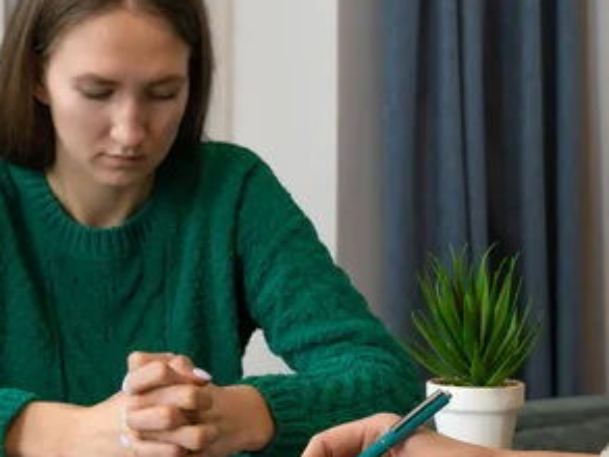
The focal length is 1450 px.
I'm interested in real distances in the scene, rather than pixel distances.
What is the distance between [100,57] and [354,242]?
5.26ft

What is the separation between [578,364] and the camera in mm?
3493

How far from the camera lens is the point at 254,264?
1.89 m

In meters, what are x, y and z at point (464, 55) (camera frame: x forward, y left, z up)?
(3.31, -0.36, 0.39)

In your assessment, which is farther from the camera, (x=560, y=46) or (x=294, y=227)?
(x=560, y=46)

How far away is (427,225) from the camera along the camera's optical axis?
3320mm

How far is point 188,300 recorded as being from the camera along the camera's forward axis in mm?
1872

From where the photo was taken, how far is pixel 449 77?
325cm

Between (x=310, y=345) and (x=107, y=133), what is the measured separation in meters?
0.36

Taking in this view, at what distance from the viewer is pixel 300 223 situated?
6.30 ft

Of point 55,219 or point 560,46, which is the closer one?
point 55,219

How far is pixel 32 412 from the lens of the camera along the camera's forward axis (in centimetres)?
144

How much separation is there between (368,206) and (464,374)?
66.5 inches

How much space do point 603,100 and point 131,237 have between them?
78.7 inches

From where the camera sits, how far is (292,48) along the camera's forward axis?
327 cm

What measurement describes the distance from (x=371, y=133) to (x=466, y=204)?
27 cm

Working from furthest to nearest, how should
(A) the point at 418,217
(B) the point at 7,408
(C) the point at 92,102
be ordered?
1. (A) the point at 418,217
2. (C) the point at 92,102
3. (B) the point at 7,408

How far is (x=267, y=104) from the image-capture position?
3.34 metres

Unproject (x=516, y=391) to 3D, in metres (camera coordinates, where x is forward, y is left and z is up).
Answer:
(1.38, -0.20, -0.15)

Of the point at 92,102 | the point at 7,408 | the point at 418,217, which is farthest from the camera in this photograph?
the point at 418,217

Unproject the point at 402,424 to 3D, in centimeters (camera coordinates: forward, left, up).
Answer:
(109, -7, -15)

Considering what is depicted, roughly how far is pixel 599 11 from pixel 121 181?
2.08 meters
